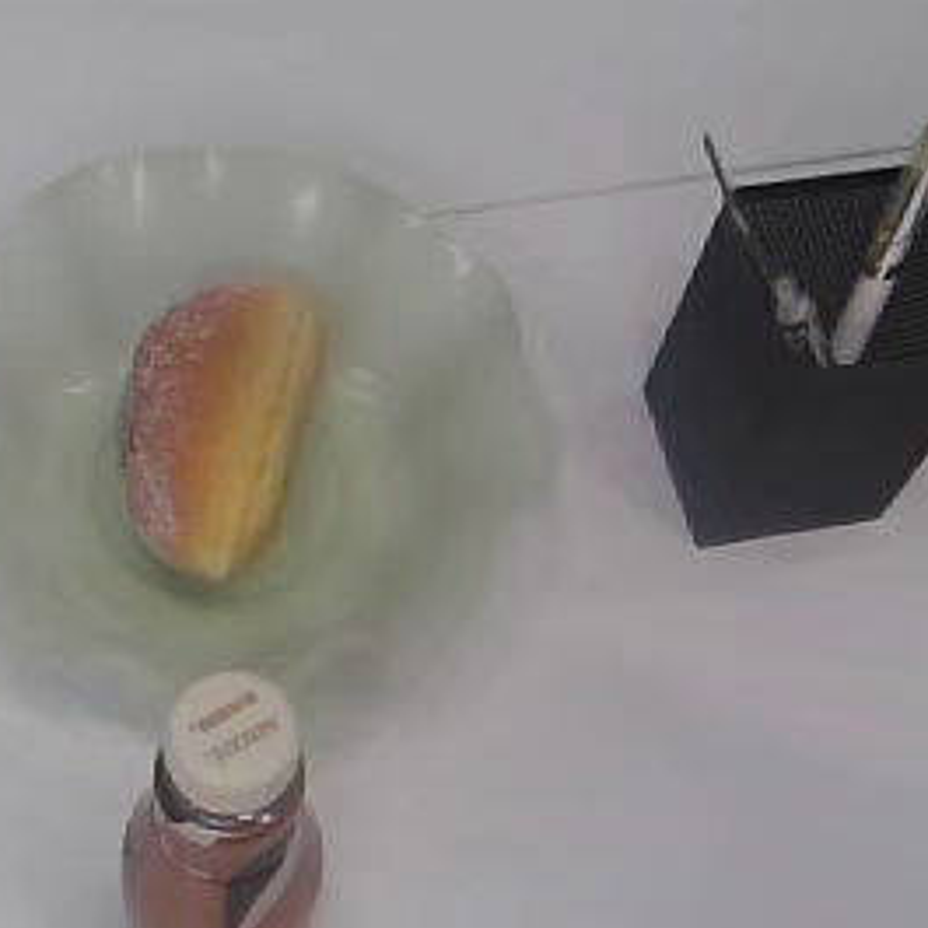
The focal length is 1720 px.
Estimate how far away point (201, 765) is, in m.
0.397
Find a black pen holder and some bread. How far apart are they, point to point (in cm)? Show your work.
Black pen holder: at (782, 442), depth ≈ 55.5 cm
Bread: at (222, 383), depth ≈ 56.2 cm
Offset in the image plane ≈ 18.1 cm
Depth offset = 56.2 − 55.5 = 0.7 cm
Distance = √(offset in the image plane² + depth offset²) = √(18.1² + 0.7²) = 18.1 cm
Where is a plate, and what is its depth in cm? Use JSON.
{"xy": [421, 460], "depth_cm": 60.9}
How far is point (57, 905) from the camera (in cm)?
55.0
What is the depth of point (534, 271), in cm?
66.5
